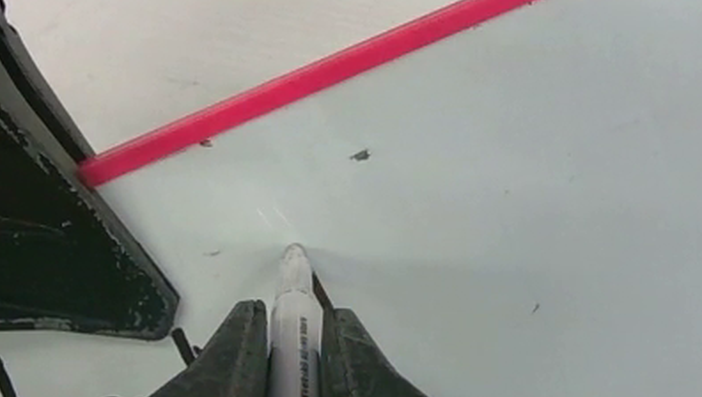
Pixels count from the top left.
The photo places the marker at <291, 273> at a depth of 0.178 metres.
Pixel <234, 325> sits 0.127 metres from the camera.
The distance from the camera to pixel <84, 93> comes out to 0.406 metres.
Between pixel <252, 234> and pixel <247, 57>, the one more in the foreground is pixel <252, 234>.
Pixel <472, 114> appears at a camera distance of 0.199 metres.
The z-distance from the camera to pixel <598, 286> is 0.228 metres.
